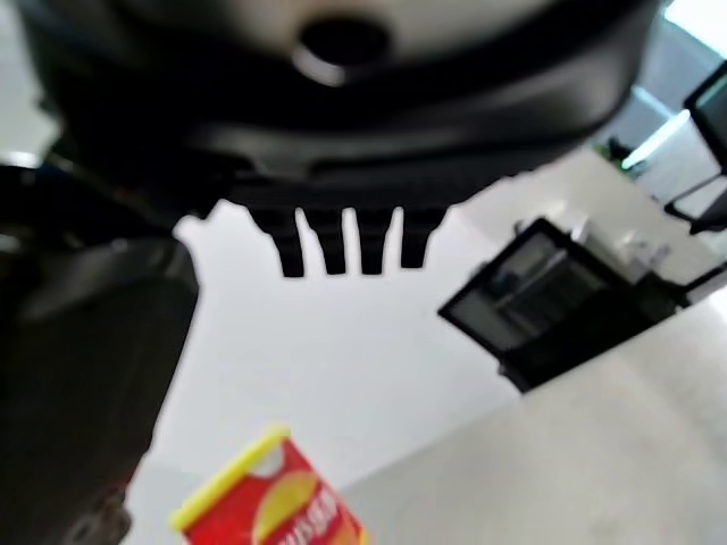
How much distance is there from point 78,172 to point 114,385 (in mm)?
36

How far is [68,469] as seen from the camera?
0.057 m

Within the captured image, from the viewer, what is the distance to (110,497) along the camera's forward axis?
0.223 feet

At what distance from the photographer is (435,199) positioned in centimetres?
7.5

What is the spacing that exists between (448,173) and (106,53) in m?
0.052

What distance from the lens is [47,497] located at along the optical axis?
56mm

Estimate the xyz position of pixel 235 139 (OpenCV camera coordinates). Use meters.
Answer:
(-0.020, -0.022, 0.052)

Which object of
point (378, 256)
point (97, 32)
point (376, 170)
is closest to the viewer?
point (97, 32)

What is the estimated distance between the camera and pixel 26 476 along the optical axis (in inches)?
2.03

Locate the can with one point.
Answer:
(273,499)

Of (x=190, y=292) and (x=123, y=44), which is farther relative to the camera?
(x=190, y=292)

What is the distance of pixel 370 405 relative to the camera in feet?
2.745

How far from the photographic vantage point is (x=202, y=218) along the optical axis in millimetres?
74

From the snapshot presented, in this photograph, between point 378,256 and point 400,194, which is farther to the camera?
point 378,256

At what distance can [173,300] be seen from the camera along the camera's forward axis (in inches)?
2.47

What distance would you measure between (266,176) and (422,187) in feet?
0.098

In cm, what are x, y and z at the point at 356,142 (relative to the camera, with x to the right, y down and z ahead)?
(-0.1, -2.2, 5.3)

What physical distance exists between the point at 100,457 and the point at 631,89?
4.21 inches
